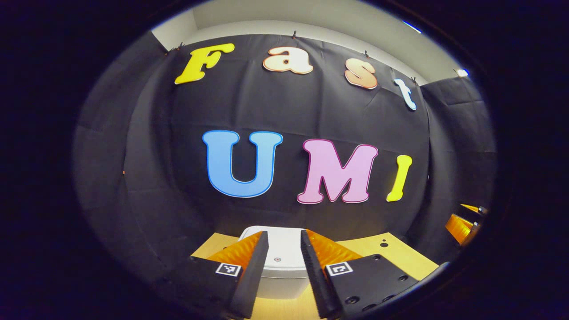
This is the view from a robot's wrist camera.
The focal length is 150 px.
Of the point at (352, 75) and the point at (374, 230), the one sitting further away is the point at (374, 230).
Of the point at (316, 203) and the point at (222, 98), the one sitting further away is the point at (316, 203).
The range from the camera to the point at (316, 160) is 55.6 cm.
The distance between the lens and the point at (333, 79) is 51.3 cm.
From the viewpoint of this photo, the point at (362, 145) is 55.5 cm away.
